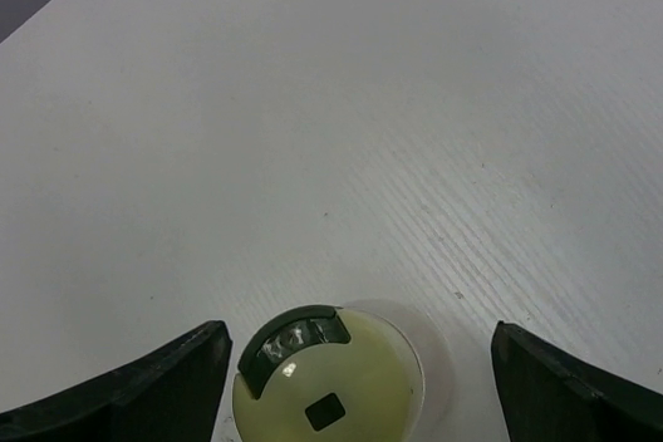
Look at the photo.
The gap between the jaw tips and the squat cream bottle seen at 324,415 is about 3.4 cm.
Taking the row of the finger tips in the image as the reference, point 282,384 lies below it.
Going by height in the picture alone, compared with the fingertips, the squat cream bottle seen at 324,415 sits lower.
